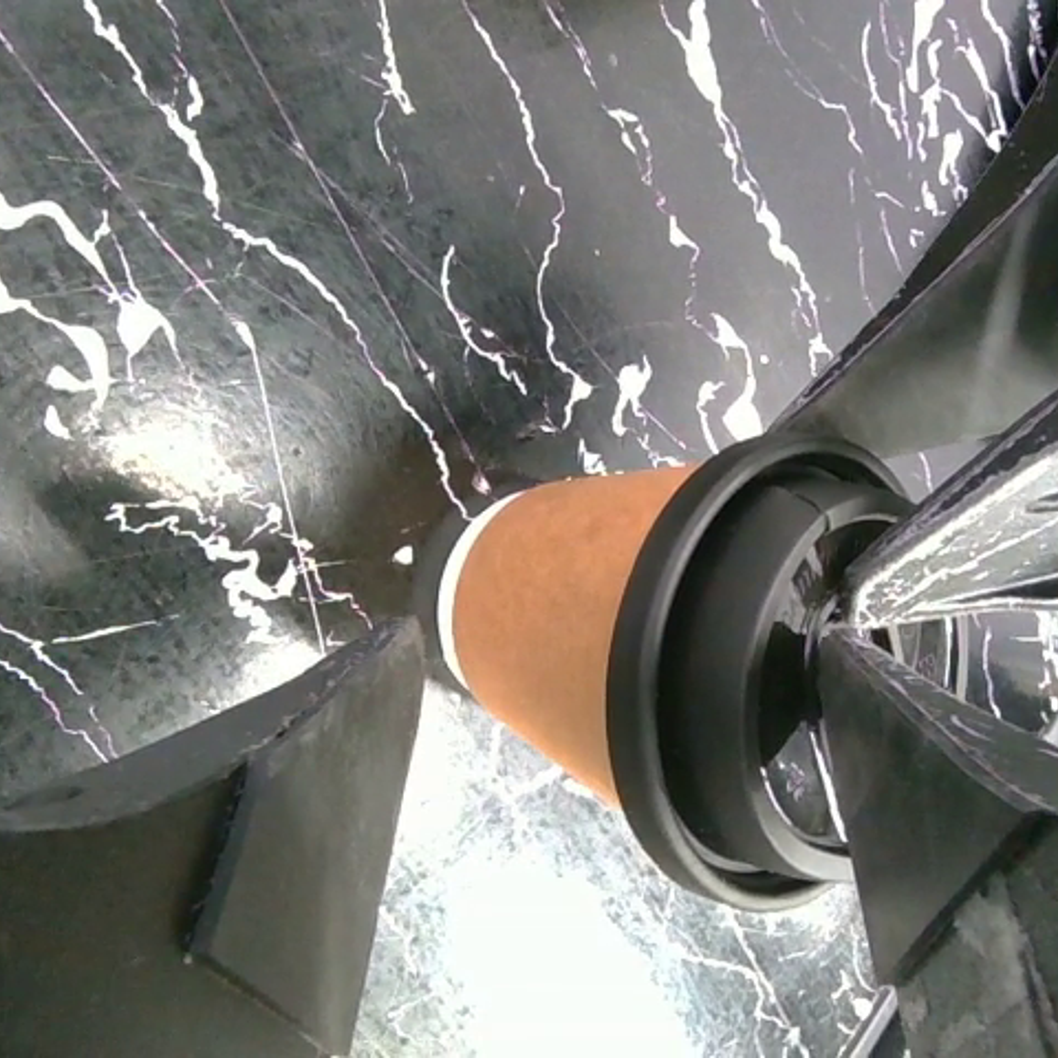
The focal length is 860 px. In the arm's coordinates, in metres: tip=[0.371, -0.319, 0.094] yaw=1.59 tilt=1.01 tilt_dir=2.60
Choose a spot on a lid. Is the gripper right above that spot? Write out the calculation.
Lid: at (688, 664)
Where the gripper would land: (624, 648)
Offset right in the image ≈ -0.001 m
Offset up in the image ≈ 0.000 m
Image right, in the arm's axes = (cos(yaw), sin(yaw)) = (cos(1.59), sin(1.59)) = (-0.019, 1.000)
Image up, in the arm's axes = (-sin(yaw), cos(yaw)) = (-1.000, -0.019)
Move = offset right × image right + offset up × image up = -0.001 × (-0.019, 1.000) + 0.000 × (-1.000, -0.019) = (0.000, -0.001) m
Goal = tip + move = (0.371, -0.319) + (0.000, -0.001) = (0.371, -0.320) m
Distance to move = √(0.000² + (-0.001)²) = 0.001 m
Lined up (within 0.02 m)? 0.001 < 0.02, so yes
